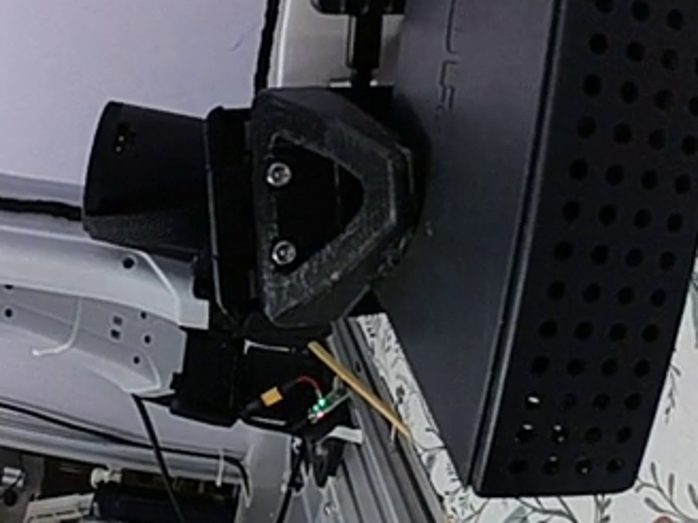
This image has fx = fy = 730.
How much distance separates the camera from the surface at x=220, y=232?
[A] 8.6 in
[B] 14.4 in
[A] 8.6 in
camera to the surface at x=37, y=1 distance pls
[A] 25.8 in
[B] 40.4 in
[A] 25.8 in
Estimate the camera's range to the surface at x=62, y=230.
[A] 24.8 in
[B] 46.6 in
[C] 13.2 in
[C] 13.2 in
